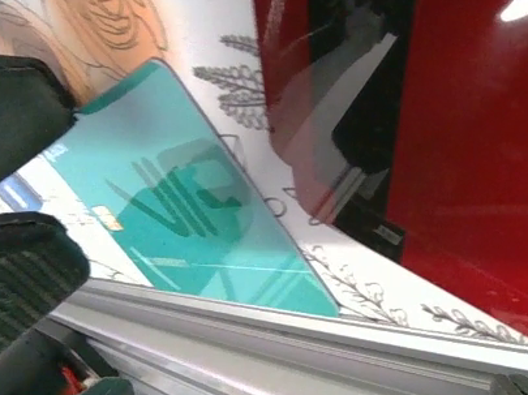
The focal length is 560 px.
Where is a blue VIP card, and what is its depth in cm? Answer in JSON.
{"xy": [142, 160], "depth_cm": 11.1}
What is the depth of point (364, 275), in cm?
8.7
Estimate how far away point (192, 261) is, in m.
0.133
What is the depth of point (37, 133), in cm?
11.4
